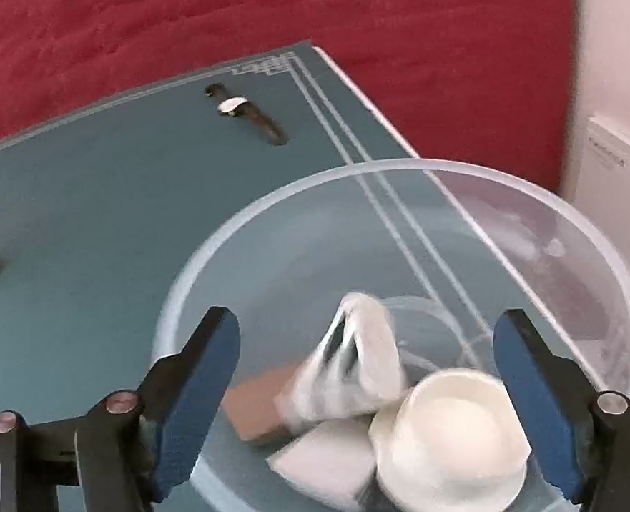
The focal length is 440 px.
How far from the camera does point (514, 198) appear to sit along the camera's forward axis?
0.238 m

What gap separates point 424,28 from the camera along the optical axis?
598 millimetres

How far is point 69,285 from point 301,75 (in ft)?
1.141

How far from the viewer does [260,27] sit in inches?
21.94

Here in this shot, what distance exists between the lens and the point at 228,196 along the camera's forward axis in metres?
0.333

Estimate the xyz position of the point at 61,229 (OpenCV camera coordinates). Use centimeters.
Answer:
(-22.2, -1.6, 34.0)

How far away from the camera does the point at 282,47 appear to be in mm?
577

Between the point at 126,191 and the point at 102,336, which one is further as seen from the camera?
the point at 126,191

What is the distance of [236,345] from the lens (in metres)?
0.117

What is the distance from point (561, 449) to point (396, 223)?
214 mm

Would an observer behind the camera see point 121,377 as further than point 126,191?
No

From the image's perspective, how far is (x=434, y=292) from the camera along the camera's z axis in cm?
23.4

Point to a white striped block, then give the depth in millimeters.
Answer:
(355,360), 163 millimeters

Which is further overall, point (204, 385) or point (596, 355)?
point (596, 355)

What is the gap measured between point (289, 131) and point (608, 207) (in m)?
0.704

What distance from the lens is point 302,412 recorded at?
0.171 m

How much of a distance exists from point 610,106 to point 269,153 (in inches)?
26.83

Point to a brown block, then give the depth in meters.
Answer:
[255,402], 0.189 meters

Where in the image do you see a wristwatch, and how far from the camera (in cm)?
(246, 112), 40.0 cm

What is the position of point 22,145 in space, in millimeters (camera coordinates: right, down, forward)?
(-412, -136, 505)

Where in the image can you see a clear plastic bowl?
(248, 262)
